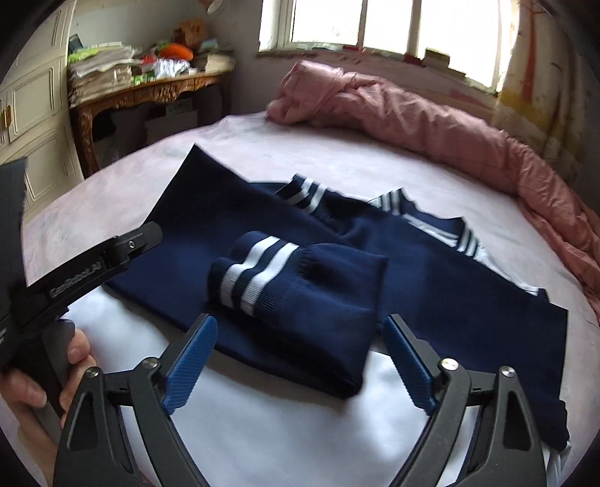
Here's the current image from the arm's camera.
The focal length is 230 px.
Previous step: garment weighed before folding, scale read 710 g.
Input: Which one is farther, camera-wise: point 263,328 or point 332,111?
Output: Point 332,111.
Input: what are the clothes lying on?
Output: A bed with a pale cover.
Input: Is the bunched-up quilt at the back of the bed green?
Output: No, it's pink.
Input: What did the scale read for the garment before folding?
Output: The scale read 710 g.
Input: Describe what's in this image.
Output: A gripper with blue pads is held over a navy garment with white stripes lying on a bed, with a pink quilt, a window and a cluttered wooden desk behind.
